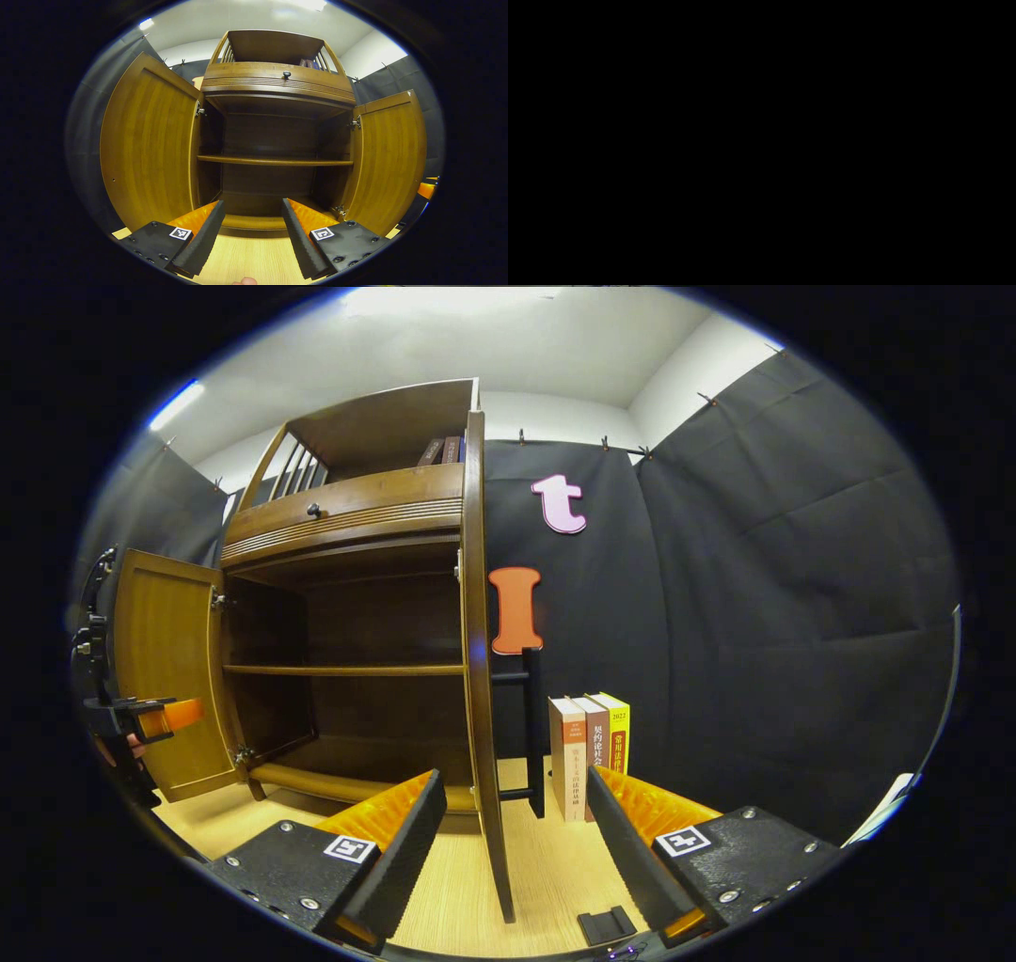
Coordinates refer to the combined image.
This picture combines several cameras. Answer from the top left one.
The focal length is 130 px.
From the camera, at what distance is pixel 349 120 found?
0.363 m

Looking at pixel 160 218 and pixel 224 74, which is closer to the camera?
pixel 160 218

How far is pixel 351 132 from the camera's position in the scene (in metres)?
0.361

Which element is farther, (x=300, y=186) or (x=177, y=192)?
(x=300, y=186)

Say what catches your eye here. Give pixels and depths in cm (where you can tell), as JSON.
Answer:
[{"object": "shelf", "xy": [273, 160]}, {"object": "shoe cabinet", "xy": [277, 85], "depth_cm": 36.9}]

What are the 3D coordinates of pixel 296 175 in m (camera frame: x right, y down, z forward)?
(0.244, 0.201, 0.664)

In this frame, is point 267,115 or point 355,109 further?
point 267,115

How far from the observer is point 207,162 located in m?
0.490

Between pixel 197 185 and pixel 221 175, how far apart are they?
26.1 centimetres

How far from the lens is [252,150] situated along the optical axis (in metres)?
0.669

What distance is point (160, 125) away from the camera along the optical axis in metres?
0.238

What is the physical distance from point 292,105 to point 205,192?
1.731ft

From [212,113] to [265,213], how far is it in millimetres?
530

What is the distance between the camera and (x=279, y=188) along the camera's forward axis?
2.211 ft

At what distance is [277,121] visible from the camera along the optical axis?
0.650m

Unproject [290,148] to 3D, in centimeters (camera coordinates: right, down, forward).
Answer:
(20.1, 2.6, 66.5)

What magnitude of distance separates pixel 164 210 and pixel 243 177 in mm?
473

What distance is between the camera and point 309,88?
36.1 centimetres
